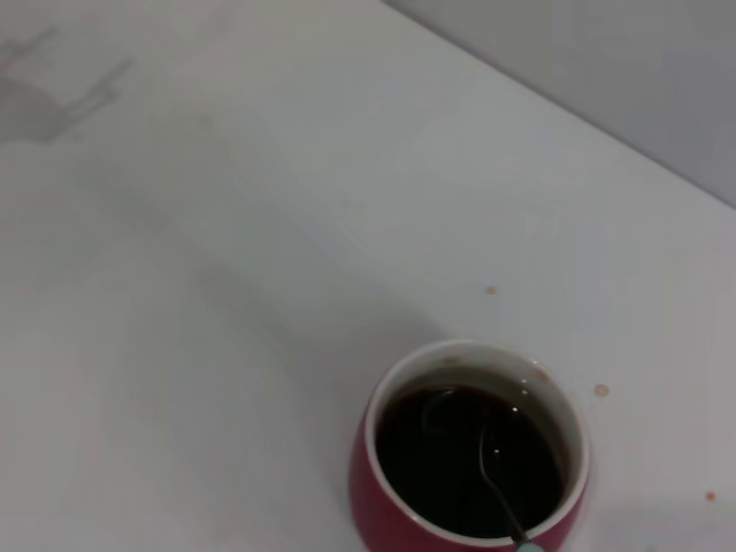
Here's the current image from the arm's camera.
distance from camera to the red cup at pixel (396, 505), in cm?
23.0
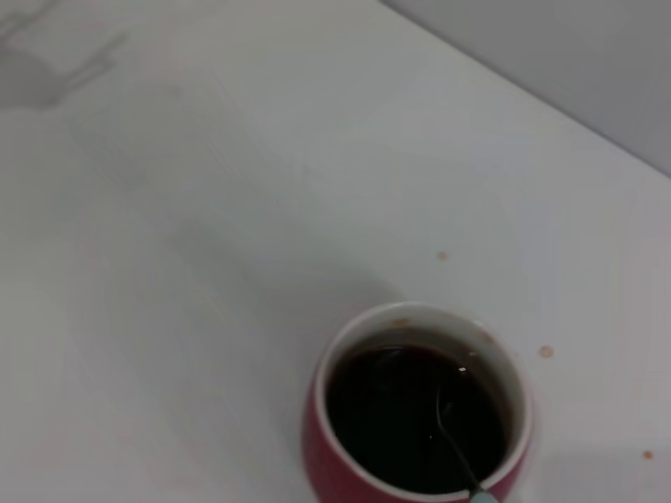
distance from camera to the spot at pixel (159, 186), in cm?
38.7
